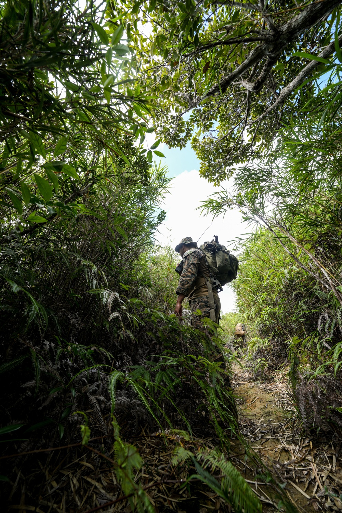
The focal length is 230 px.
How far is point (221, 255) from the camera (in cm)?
275.8
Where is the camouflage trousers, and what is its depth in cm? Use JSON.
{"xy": [198, 325], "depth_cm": 232.9}
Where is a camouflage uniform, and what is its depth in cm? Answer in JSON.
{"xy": [199, 294], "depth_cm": 268.5}
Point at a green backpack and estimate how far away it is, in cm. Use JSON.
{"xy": [220, 261], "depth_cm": 272.4}
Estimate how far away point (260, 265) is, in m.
2.979
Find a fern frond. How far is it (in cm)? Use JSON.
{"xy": [113, 385], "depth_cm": 106.2}
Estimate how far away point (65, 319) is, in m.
1.379
